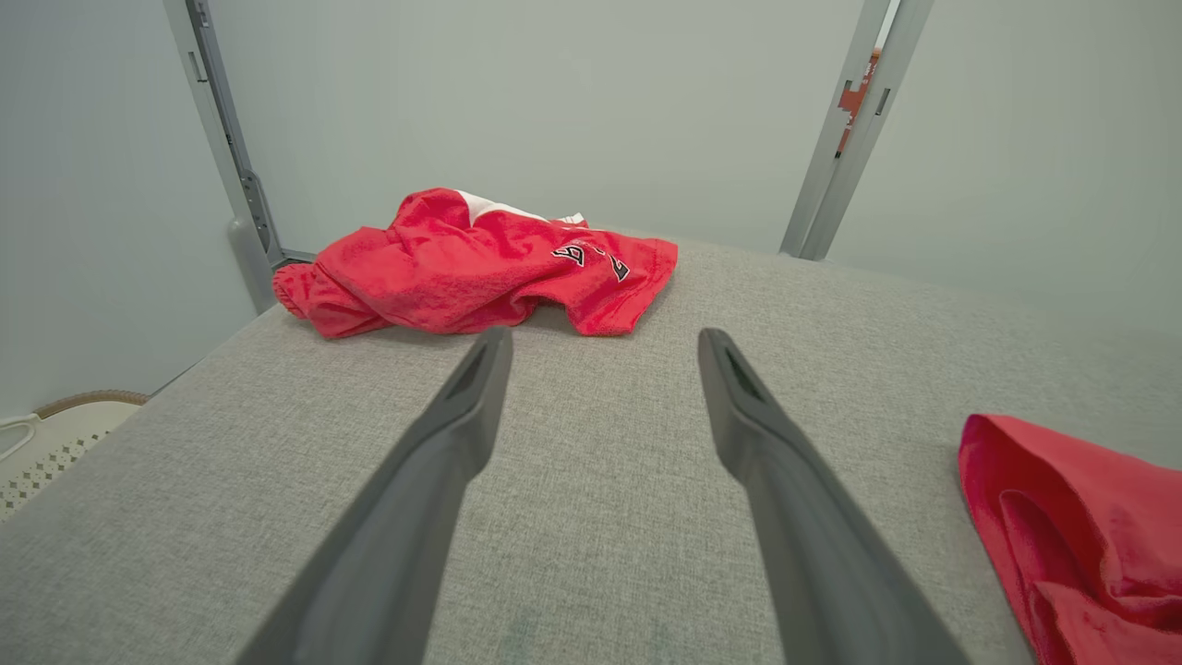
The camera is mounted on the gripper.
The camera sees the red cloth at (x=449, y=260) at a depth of 28.8 centimeters.
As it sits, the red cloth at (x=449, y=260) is 4.1 centimeters tall.
